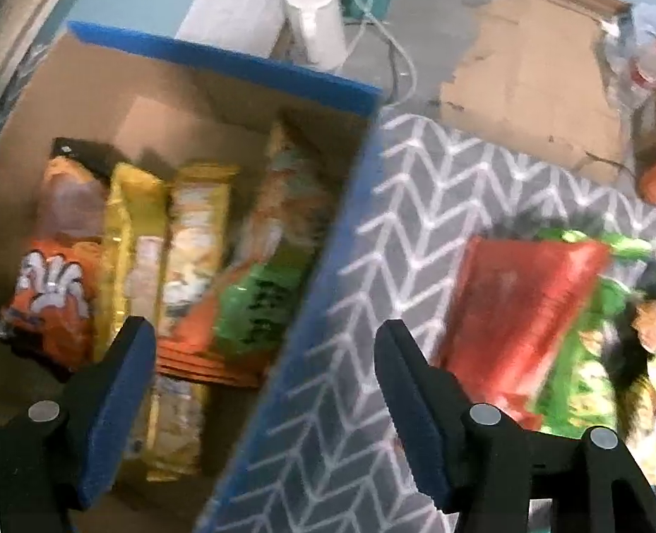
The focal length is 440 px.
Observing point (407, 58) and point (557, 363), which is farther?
point (407, 58)

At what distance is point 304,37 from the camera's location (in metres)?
0.883

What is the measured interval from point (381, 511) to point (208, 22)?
0.846 meters

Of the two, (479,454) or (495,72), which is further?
(495,72)

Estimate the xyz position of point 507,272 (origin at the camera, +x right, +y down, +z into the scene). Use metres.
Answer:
(0.109, 0.006, 0.249)

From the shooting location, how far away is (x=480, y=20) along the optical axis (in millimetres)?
1062

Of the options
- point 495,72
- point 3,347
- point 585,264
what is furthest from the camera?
point 495,72

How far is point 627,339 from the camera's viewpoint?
268 mm

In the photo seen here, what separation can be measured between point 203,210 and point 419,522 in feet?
0.873

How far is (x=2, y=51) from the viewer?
0.323m

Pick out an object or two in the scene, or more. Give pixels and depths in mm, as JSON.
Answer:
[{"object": "chevron-patterned cloth", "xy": [423, 222], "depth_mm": 294}, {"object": "orange-green pack", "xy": [260, 285], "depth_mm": 234}, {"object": "red bag", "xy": [515, 313], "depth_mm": 231}, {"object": "white cylinder", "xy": [317, 10], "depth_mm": 833}, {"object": "orange bag", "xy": [56, 285], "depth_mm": 249}]

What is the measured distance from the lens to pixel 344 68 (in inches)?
42.44

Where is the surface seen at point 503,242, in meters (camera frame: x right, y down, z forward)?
(0.113, -0.013, 0.264)

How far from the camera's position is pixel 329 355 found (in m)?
0.289

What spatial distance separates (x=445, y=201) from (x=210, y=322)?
176 mm

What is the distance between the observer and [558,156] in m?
0.994

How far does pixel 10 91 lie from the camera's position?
0.351 metres

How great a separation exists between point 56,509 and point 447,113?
1133 mm
